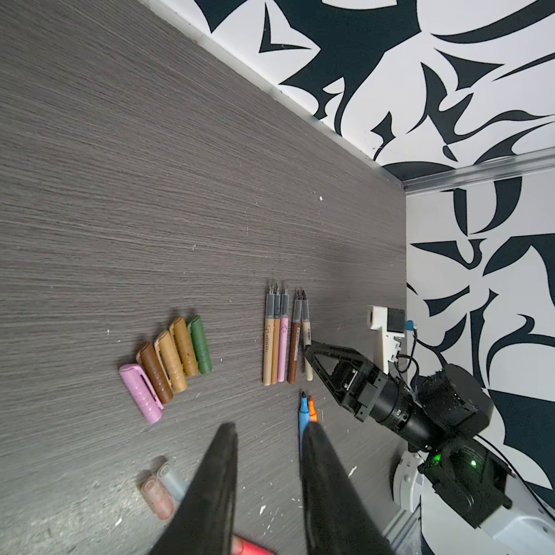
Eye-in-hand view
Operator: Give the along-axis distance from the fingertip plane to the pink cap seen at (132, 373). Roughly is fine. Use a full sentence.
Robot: Projected onto the approach axis, the distance from the fingertips to the pink cap seen at (132, 373) comes to 14 cm.
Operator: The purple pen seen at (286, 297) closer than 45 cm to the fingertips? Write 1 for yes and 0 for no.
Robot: 1
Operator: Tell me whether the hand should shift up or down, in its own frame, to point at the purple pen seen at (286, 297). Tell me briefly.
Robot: Go down.
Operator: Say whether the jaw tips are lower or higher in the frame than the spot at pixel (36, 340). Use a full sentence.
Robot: The jaw tips are lower in the frame.
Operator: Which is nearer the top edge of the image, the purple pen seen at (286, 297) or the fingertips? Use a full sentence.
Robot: The purple pen seen at (286, 297) is nearer the top of the image than the fingertips.
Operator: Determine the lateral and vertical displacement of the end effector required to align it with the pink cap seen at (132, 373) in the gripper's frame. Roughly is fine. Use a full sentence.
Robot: It's 12 cm to the left and 11 cm down in the gripper's frame.
